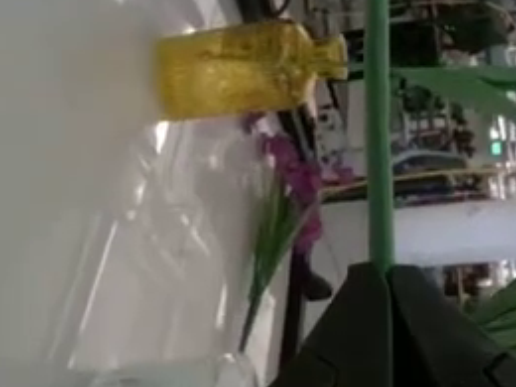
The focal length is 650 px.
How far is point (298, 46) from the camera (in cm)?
44.7
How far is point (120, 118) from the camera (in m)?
0.400
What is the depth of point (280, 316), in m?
0.699
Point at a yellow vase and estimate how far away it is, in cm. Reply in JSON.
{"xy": [243, 68], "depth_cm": 44.5}
